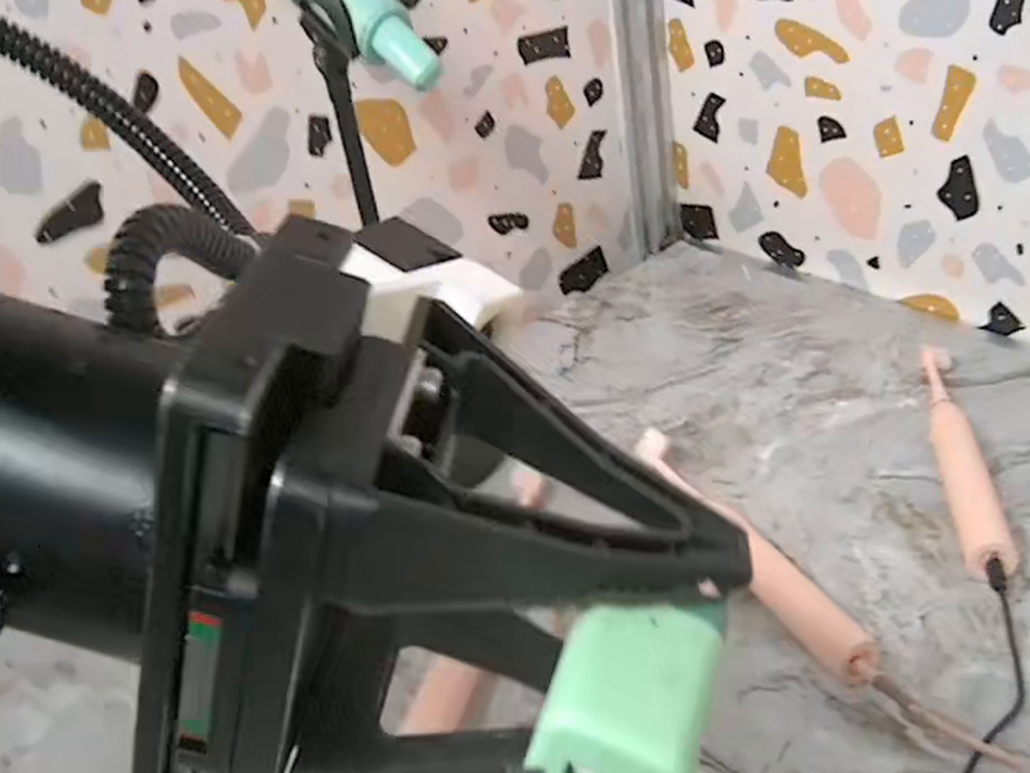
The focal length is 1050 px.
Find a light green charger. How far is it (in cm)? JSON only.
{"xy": [627, 703], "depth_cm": 16.6}
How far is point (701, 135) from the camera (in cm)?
89.8
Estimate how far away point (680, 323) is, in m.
0.798
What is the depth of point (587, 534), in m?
0.179
